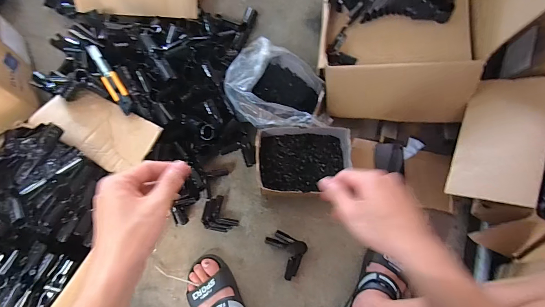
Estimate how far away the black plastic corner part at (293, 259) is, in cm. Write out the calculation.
Edge pixels: (267, 235), (291, 280)
Real size parallel to the image plane ~ 11.7 cm
Apparent size = sqrt((291 - 267)**2 + (280 - 235)**2) = 51 px
Focal length ~ 300 px
Depth = focal length * real size / apparent size = 300 * 11.7 / 51 = 68.8 cm
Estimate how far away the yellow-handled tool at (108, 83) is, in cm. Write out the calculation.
Edge pixels: (89, 45), (130, 112)
Real size parallel to the image plane ~ 17.9 cm
Apparent size = sqrt((130 - 89)**2 + (112 - 45)**2) = 79 px
Depth = focal length * real size / apparent size = 300 * 17.9 / 79 = 68.0 cm
